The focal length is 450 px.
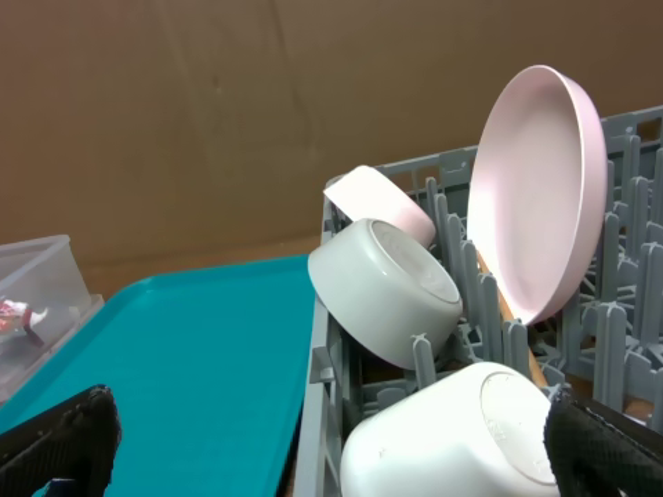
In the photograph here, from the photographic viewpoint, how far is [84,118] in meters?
0.642

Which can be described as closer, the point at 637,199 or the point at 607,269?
the point at 607,269

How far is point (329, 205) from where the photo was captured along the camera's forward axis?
0.423 m

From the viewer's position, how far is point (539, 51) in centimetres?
51.7

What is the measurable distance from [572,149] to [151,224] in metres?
0.613

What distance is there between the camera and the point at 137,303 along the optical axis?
1.934 ft

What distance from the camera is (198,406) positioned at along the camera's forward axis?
1.258 feet

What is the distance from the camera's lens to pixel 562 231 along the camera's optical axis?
0.290 metres

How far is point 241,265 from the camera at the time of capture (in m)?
0.586

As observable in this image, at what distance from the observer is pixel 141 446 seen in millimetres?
356

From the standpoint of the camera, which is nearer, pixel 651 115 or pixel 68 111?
pixel 651 115

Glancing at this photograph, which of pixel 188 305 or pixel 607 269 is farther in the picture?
pixel 188 305

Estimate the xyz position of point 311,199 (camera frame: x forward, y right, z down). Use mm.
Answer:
(645, -29, -70)

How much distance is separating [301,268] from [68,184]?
1.372 feet

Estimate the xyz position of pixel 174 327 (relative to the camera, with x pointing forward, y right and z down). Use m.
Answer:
(0.513, -0.180, 0.091)

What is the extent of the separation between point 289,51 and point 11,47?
39.4 cm

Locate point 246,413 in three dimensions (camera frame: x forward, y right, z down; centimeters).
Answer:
(36.3, -6.9, 13.4)

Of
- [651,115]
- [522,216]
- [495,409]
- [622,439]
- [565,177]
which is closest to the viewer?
[622,439]

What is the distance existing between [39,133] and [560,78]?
0.703m

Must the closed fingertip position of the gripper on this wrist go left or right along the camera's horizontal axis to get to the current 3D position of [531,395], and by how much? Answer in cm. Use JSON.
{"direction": "right", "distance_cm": 8.3}

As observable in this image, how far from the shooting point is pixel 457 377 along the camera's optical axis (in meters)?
0.197

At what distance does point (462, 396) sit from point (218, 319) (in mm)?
370

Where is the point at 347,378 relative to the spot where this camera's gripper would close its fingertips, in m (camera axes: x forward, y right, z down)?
(0.188, 0.010, 0.048)

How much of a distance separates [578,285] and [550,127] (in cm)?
12.3

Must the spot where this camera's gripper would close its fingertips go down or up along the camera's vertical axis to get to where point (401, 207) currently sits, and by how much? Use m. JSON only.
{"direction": "up", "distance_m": 0.069}

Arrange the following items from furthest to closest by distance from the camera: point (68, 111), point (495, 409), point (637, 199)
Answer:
1. point (68, 111)
2. point (637, 199)
3. point (495, 409)

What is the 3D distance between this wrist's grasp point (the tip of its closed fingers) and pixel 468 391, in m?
0.108
